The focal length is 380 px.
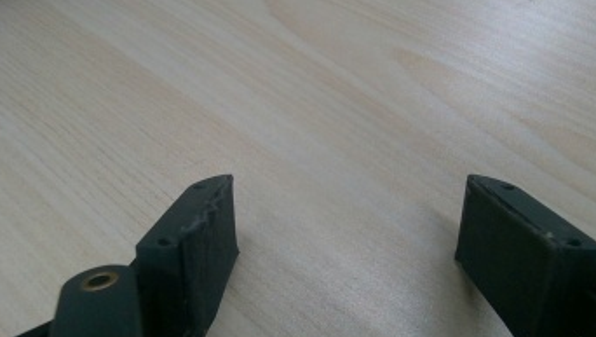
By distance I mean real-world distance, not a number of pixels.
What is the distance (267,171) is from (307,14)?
78mm

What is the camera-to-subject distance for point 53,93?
142mm

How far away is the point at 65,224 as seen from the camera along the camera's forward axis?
0.115m

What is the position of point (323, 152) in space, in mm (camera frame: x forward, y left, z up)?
(125, -8, 5)

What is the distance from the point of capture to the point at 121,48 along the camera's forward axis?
154mm

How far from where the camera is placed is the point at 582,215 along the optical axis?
0.361 ft

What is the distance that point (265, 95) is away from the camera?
13.8cm

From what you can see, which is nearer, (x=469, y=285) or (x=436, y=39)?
(x=469, y=285)

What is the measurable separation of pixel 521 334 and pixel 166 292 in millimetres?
64

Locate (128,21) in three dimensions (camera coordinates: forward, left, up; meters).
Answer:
(0.162, 0.071, 0.061)

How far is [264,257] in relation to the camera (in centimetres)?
10.7

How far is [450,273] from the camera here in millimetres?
102

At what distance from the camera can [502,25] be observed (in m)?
0.154

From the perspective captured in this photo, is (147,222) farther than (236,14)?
No

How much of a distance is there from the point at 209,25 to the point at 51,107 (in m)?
0.067

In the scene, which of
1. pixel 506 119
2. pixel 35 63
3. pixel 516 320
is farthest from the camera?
pixel 35 63

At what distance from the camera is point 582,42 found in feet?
0.485

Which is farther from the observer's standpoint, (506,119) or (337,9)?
(337,9)

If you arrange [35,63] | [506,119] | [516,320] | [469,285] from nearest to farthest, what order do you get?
[516,320]
[469,285]
[506,119]
[35,63]

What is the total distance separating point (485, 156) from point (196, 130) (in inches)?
3.82

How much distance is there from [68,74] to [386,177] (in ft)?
0.407

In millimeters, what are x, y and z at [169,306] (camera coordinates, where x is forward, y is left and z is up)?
(64, 21, -23)

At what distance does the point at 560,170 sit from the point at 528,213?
65mm
